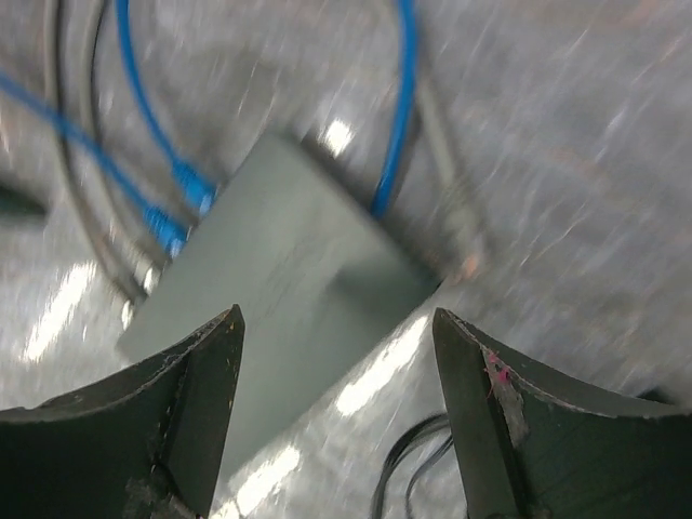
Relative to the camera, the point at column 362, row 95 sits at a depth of 19.9 centimetres.
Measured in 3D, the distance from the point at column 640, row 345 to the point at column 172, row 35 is 27.3 centimetres.
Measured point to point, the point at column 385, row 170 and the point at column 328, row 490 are 18.6 centimetres apart.
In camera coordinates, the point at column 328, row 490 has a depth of 24.6 centimetres.
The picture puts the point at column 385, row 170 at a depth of 19.5 centimetres.
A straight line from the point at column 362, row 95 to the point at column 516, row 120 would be 7.0 centimetres long.
